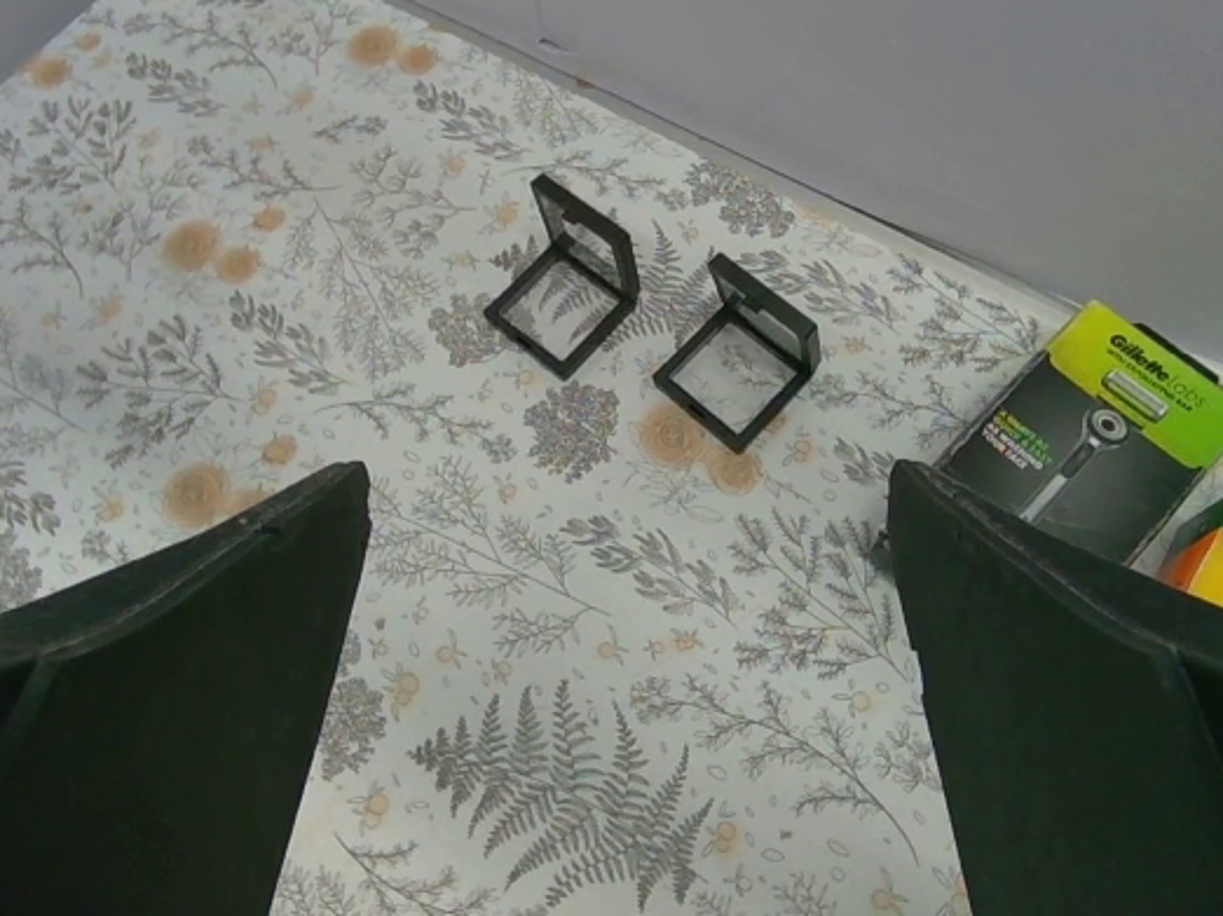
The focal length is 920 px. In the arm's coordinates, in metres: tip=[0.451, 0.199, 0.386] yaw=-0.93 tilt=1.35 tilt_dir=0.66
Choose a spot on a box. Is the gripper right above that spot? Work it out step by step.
Box: at (1114, 422)
Where the gripper would land: (685, 725)
Gap right in the image ~ 0.213 m
Gap up in the image ~ 0.127 m
Image right, in the arm's axes = (cos(yaw), sin(yaw)) = (cos(-0.93), sin(-0.93)) = (0.598, -0.802)
Image up, in the arm's axes = (-sin(yaw), cos(yaw)) = (0.802, 0.598)
Move = gap right * image right + gap up * image up = 0.213 * (0.598, -0.802) + 0.127 * (0.802, 0.598) = (0.229, -0.095) m
Target = tip + move = (0.451, 0.199) + (0.229, -0.095) = (0.680, 0.104) m
Length of the move = sqrt(0.229**2 + (-0.095)**2) = 0.248 m
Lined up (within 0.02 m)? 0.248 >= 0.02, so no
